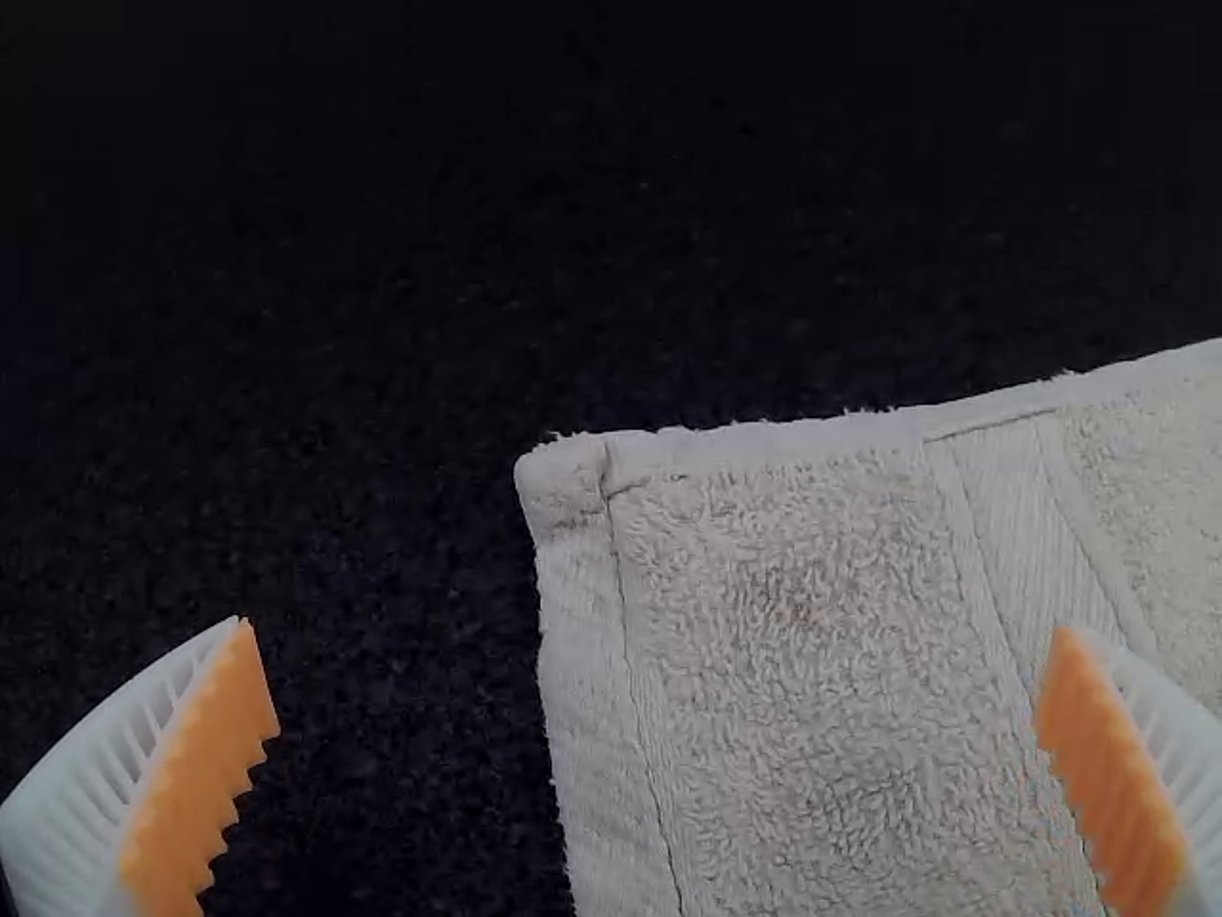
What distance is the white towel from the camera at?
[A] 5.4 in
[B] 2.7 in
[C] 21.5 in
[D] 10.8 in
A
